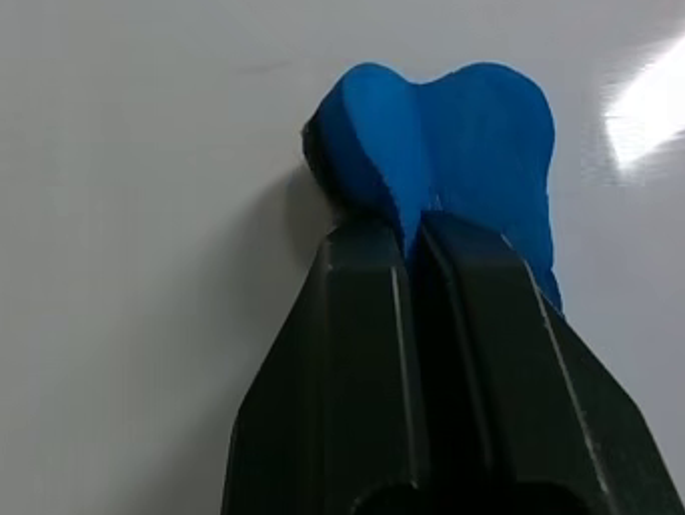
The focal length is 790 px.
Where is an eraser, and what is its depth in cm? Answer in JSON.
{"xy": [443, 155], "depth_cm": 10.7}
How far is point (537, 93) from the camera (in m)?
0.112
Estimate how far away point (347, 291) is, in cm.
7.2
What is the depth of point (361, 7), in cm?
13.1
